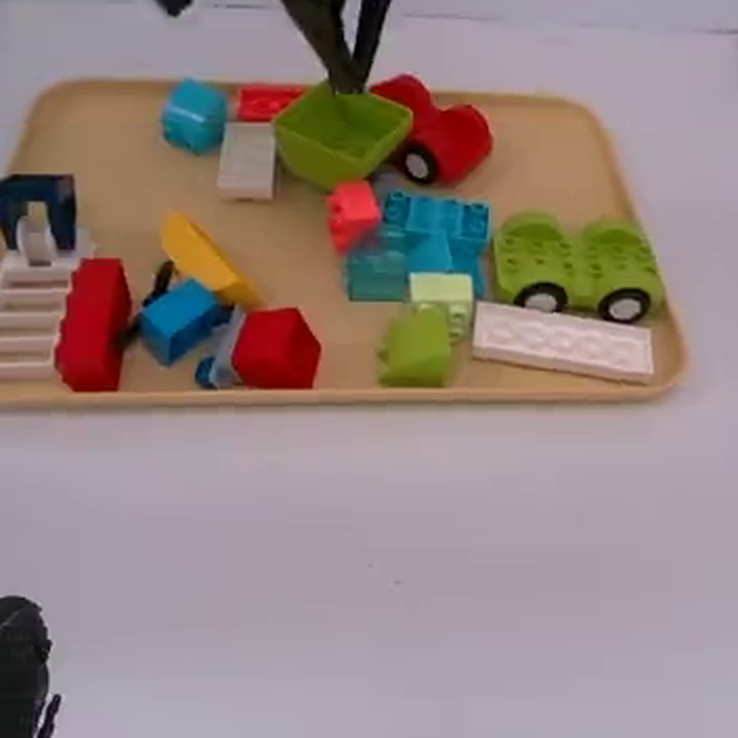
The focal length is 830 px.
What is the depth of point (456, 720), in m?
0.320
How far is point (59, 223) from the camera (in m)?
0.422
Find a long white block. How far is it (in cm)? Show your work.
Location: (560, 344)
Edge pixels: (475, 329), (653, 356)
Apparent size = √((653 - 475)² + (356 - 329)²) = 180 px
Physical size ≈ 9.6 cm
Distance from the camera = focal length × physical size / apparent size = 830 × 9.6 / 180 = 44.3 cm
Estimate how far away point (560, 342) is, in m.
0.436
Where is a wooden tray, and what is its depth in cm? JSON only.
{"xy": [497, 391], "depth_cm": 41.5}
